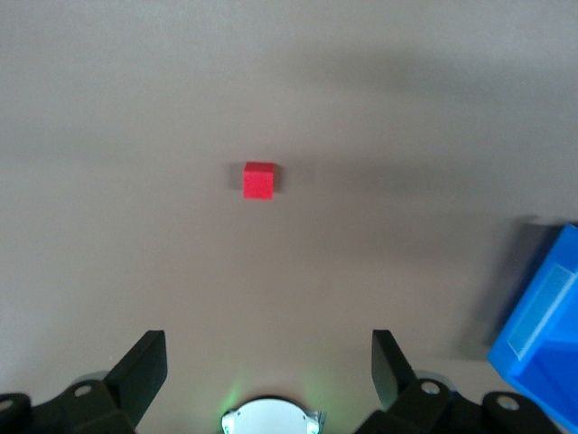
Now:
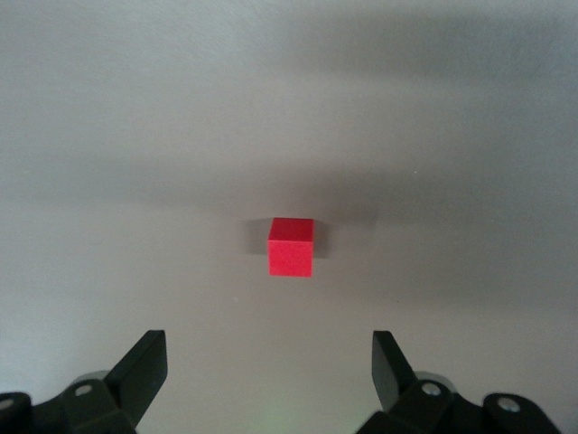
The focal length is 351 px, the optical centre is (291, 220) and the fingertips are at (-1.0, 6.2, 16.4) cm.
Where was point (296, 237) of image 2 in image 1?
[262, 170]
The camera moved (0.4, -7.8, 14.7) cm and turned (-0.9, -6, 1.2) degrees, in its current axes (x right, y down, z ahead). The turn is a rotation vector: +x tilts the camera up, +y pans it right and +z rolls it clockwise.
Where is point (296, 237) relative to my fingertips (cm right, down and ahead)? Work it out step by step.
In image 1: (262, 170)
Lens distortion: small
With the camera's turn undone = (262, 170) rotated by (0.9, 6, -1.2) degrees = (298, 165)
Disparity in y = 165 - 237 = -72 px
Pixels from centre = 165 - 220 = -55 px
Depth = (focal length * move down - pixels from centre * move ahead) / disparity = (351 * (-7.8) - (-55) * 14.7) / (-72) = (-2737.8 - (-808.5)) / (-72) = -1929.3 / (-72) = 26.8 cm
Right of the camera = (x - centre x) * depth / focal length = (296 - 291) * 26.8 / 351 = 0.4 cm
Down from the camera = (y - centre y) * depth / focal length = (237 - 220) * 26.8 / 351 = 1.3 cm
From the fingertips = (right, down, depth) - fingertips = (0.4, 1.3, 26.8) - (-1.0, 6.2, 16.4) = (1.4, -4.9, 10.4) cm
Between the fingers? no
